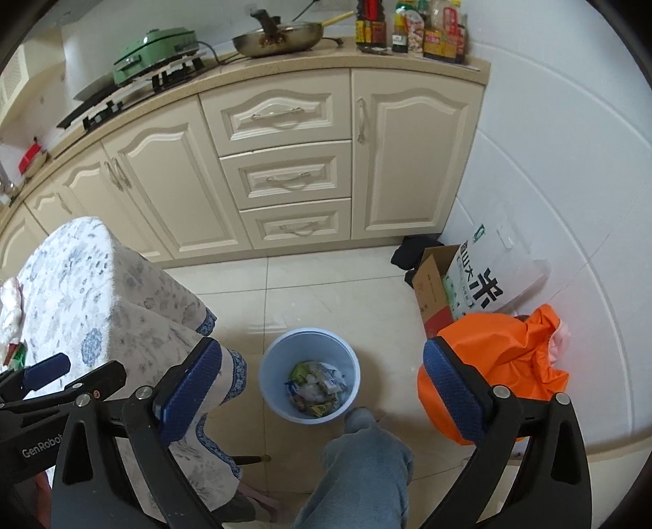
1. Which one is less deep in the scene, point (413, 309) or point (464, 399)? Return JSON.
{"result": "point (464, 399)"}
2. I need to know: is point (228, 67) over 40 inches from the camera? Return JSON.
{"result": false}
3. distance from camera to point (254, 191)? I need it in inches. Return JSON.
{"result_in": 31.3}
